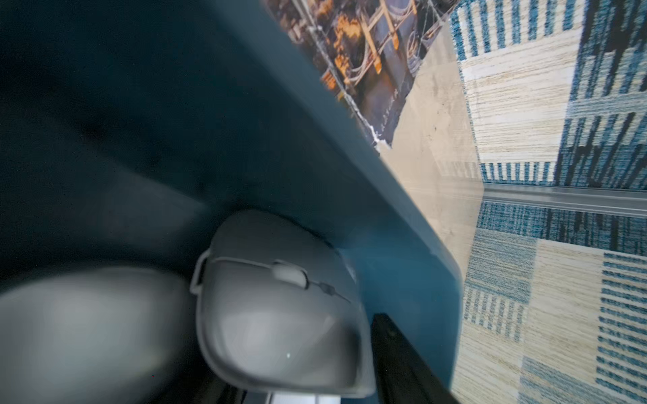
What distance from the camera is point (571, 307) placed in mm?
410

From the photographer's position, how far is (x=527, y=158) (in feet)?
1.365

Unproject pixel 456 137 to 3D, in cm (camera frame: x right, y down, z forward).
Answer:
(19.3, -7.3, 30.3)

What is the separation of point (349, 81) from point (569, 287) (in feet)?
1.955

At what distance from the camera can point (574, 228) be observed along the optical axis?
44.4 cm

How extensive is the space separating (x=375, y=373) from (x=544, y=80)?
0.395 m

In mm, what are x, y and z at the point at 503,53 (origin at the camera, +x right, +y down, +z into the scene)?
(232, -162, 274)

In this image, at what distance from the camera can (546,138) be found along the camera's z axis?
36.4 cm

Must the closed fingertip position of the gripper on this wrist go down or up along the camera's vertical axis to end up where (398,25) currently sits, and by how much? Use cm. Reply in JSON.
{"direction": "up", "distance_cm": 14.6}

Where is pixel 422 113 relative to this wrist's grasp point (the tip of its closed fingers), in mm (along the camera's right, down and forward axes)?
(102, -123, 116)

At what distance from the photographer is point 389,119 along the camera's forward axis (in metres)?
0.136

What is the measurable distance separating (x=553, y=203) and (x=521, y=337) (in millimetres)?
260

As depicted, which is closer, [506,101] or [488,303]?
[506,101]

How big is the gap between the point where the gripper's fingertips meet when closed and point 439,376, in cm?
8.0

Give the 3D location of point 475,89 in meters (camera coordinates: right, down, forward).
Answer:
(0.238, -0.145, 0.329)

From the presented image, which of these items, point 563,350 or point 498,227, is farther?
point 498,227

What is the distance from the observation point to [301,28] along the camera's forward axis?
85 mm

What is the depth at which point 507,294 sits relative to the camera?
47.0 cm

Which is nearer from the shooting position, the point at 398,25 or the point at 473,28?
the point at 398,25

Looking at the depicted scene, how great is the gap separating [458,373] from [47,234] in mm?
649

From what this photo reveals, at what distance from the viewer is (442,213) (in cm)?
29.1

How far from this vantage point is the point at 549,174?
43.2 centimetres

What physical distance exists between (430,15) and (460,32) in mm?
162

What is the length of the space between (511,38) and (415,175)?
0.668 feet

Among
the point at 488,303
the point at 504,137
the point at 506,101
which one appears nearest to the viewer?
the point at 506,101

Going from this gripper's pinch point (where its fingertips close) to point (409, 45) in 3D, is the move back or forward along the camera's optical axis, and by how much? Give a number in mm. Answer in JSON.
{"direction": "forward", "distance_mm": 51}

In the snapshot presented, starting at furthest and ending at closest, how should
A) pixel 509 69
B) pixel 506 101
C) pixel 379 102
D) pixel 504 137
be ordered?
pixel 504 137 > pixel 506 101 > pixel 509 69 > pixel 379 102
